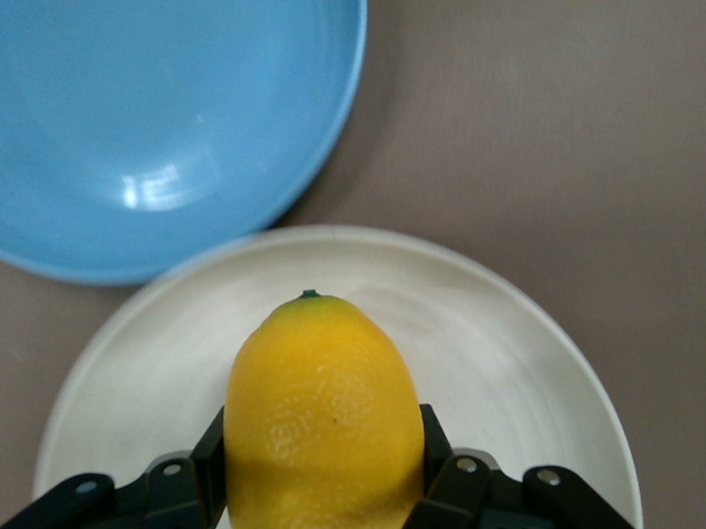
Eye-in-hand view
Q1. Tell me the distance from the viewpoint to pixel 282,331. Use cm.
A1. Roughly 13 cm from the viewpoint.

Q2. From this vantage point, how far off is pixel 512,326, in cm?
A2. It's about 15 cm away.

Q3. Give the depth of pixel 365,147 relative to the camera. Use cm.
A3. 18 cm, roughly.

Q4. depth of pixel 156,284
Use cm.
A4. Pixel 156,284 sits about 15 cm away.

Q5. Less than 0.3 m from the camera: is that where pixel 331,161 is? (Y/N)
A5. Y

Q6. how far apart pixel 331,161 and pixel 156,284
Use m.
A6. Somewhere around 0.08 m.

